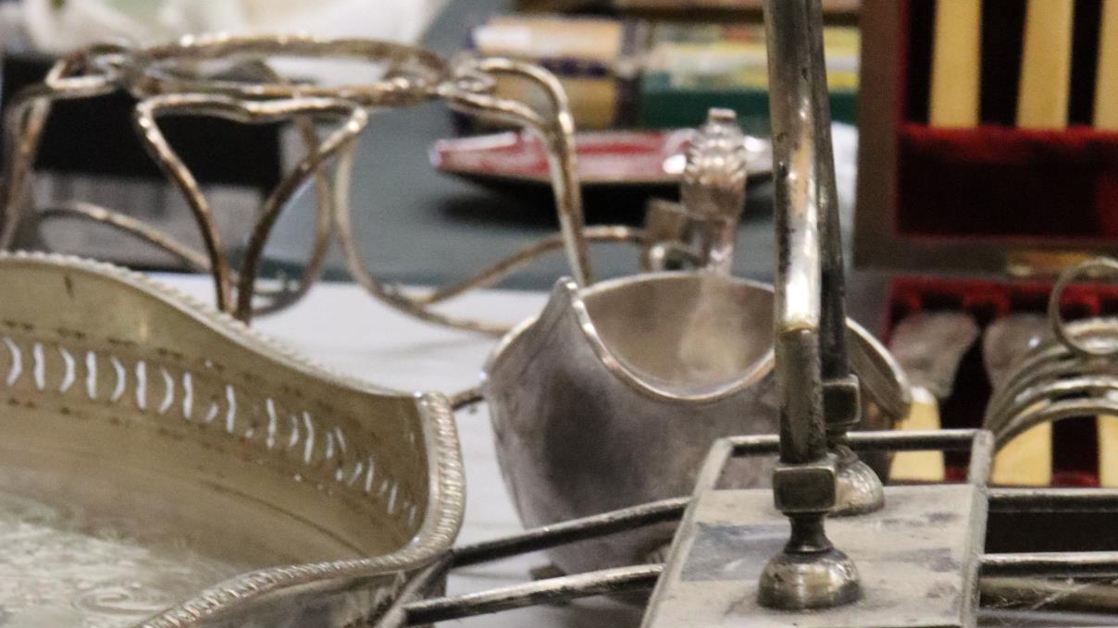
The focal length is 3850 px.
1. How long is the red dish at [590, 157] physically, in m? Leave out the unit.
0.16
